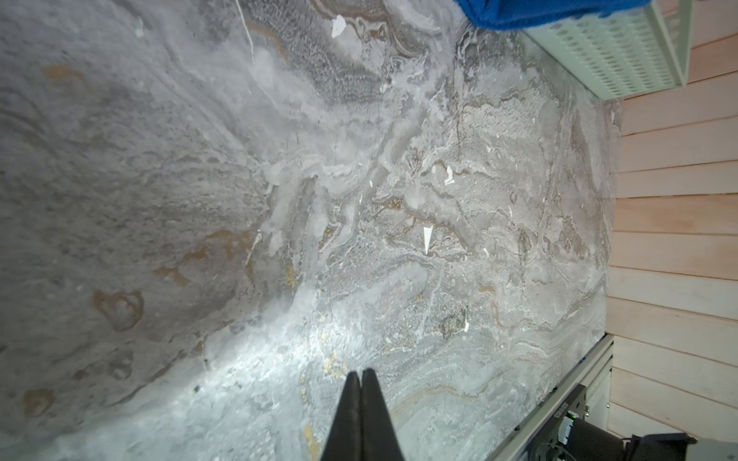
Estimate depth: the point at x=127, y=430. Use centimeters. 9.8 centimeters
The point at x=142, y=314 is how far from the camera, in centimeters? 9.9 centimeters
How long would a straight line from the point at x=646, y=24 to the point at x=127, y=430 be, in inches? 17.4 inches
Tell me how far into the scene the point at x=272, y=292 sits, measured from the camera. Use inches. 5.0 inches
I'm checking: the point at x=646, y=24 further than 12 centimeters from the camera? yes
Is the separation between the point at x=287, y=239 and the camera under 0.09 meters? no
